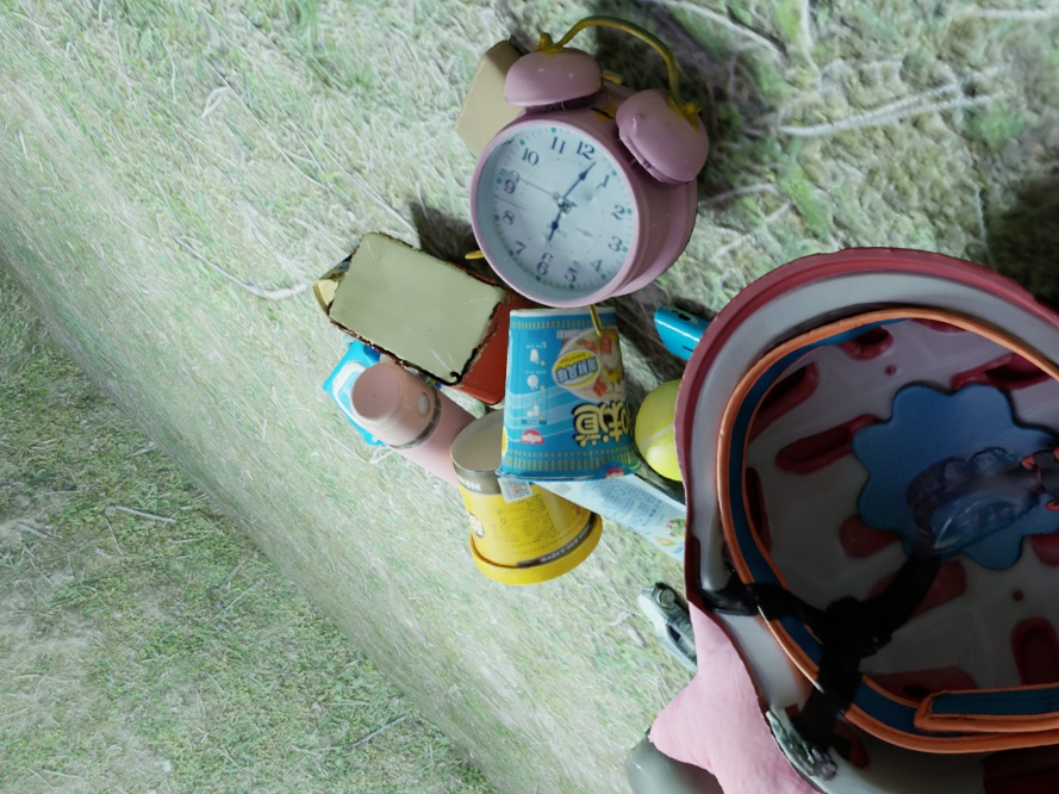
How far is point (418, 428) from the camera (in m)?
0.933
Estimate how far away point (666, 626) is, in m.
0.978
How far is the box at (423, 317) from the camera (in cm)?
82.5
